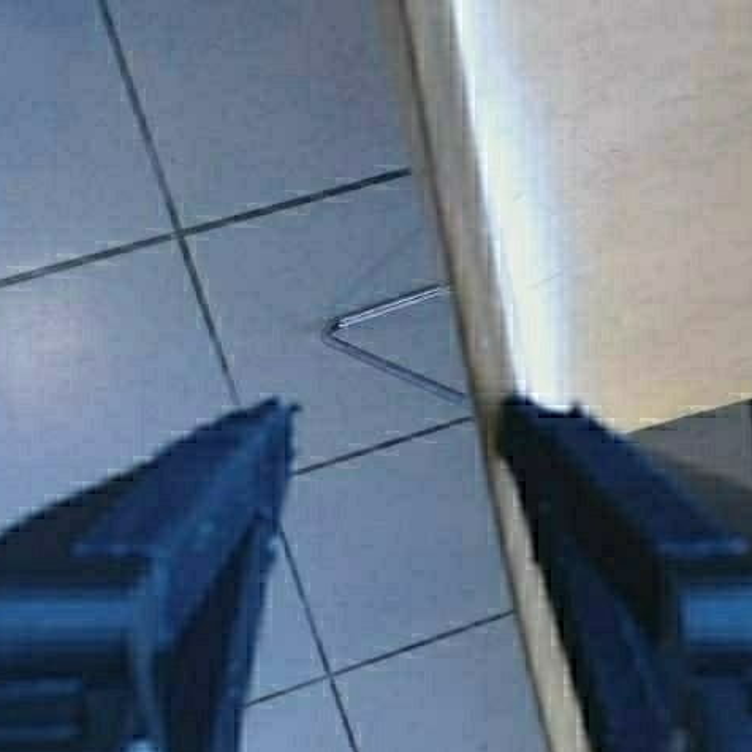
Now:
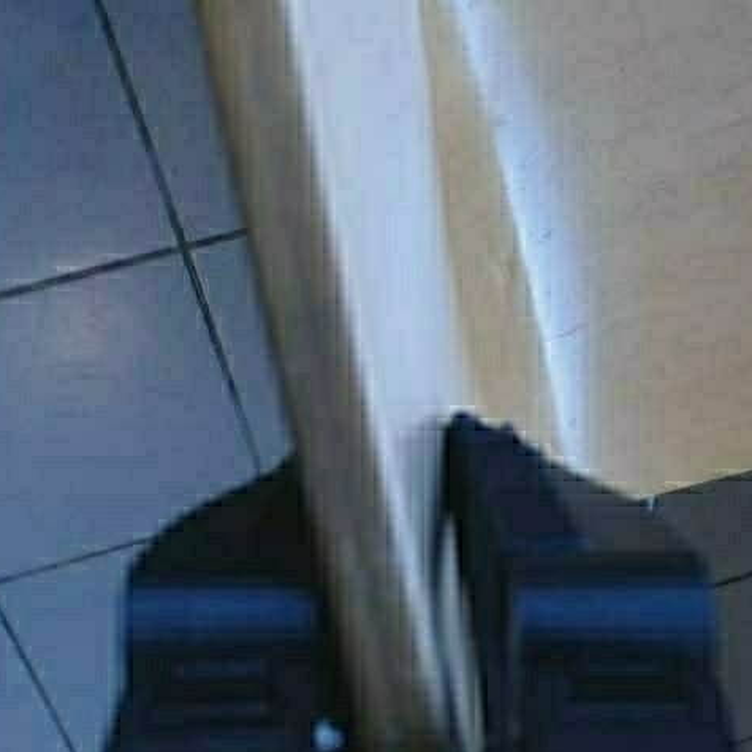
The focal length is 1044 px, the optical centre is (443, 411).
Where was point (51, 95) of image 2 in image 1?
[53, 89]
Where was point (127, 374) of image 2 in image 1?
[125, 359]
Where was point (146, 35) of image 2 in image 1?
[144, 31]
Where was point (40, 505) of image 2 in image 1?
[40, 490]
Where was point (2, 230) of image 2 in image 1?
[5, 219]
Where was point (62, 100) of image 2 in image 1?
[63, 93]
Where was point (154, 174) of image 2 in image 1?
[151, 164]
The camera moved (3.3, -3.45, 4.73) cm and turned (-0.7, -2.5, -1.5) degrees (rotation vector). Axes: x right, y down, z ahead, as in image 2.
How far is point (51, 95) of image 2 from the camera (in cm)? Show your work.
Same point in image 1: (53, 89)
Lens distortion: small
Corrected for the turn = (53, 89) rotated by (0.7, 2.5, 1.5) degrees = (111, 71)
Parallax in x = 111 - 51 = 60 px
Pixels from centre = 111 - 443 = -332 px
Depth = (focal length × move right - pixels from centre × move ahead) / parallax = (1044 × 3.3 - (-332) × 4.73) / 60 = (3445.2 - (-1570.36)) / 60 = 5015.56 / 60 = 83.6 cm
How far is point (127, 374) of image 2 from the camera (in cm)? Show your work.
Same point in image 1: (125, 359)
Lens distortion: small
Corrected for the turn = (125, 359) rotated by (0.7, 2.5, 1.5) degrees = (176, 339)
Parallax in x = 176 - 127 = 49 px
Pixels from centre = 176 - 443 = -267 px
Depth = (focal length × move right - pixels from centre × move ahead) / parallax = (1044 × 3.3 - (-267) × 4.73) / 49 = (3445.2 - (-1262.91)) / 49 = 4708.11 / 49 = 96.1 cm
